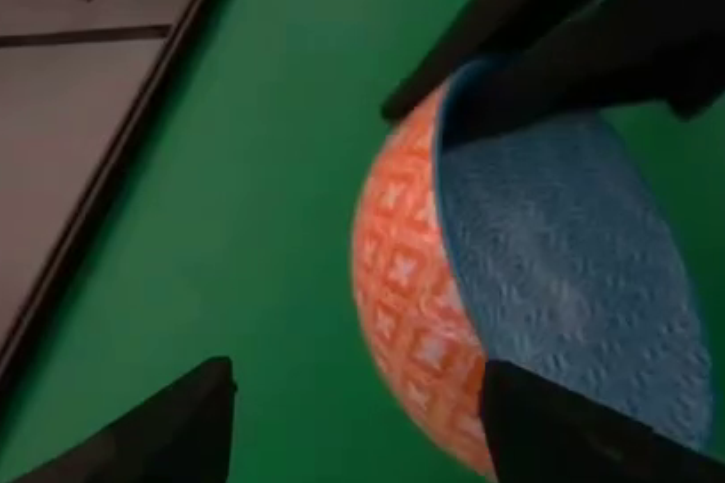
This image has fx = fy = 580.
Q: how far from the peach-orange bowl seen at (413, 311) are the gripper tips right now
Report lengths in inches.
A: 0.9
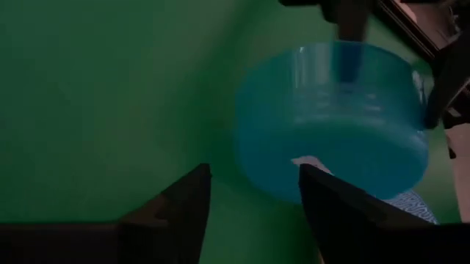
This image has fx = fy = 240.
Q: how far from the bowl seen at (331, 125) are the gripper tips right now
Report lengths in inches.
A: 1.6
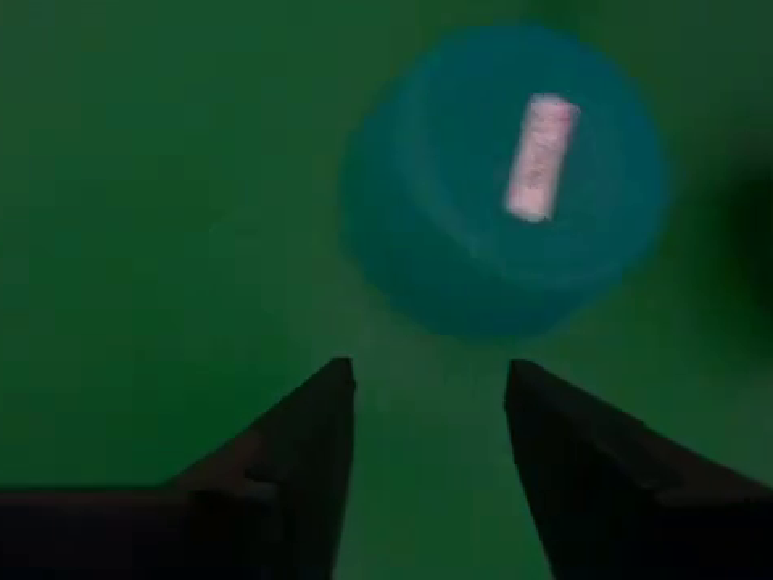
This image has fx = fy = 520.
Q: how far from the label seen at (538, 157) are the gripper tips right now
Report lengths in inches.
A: 3.9
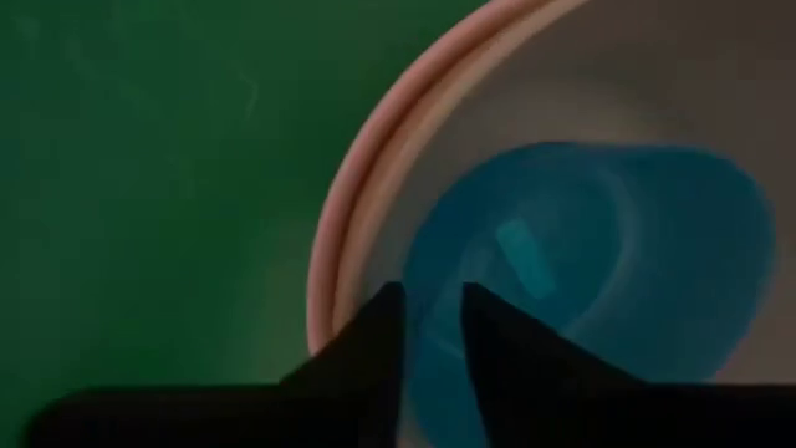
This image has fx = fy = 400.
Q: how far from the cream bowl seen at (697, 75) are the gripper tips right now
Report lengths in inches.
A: 4.2
